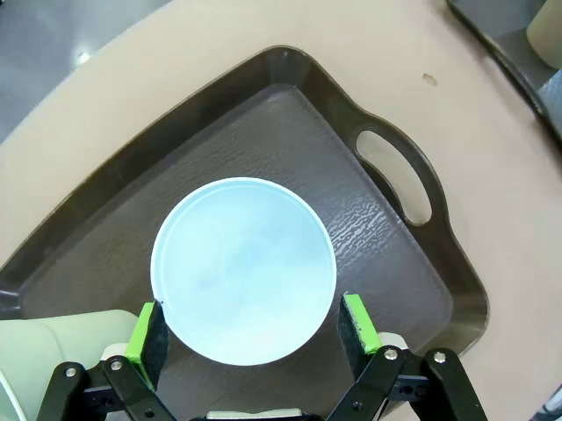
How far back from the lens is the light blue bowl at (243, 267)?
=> Looking through the camera, the light blue bowl at (243, 267) is about 18.4 centimeters away.
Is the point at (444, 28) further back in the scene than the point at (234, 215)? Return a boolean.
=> True
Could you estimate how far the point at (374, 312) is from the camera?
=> Seen from the camera, the point at (374, 312) lies at a depth of 22.9 centimeters.
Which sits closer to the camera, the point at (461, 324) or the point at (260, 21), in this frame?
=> Out of the point at (461, 324) and the point at (260, 21), closest to the camera is the point at (461, 324).
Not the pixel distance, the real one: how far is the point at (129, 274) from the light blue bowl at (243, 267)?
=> Taking depth into account, the point at (129, 274) and the light blue bowl at (243, 267) are 12.0 centimeters apart.
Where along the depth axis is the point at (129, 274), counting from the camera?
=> The z-distance from the camera to the point at (129, 274) is 24.4 centimeters.
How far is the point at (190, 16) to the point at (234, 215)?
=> The segment joining the point at (190, 16) and the point at (234, 215) has a length of 23.3 centimeters.
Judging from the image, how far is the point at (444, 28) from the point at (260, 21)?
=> The distance separating the point at (444, 28) and the point at (260, 21) is roughly 19.3 centimeters.
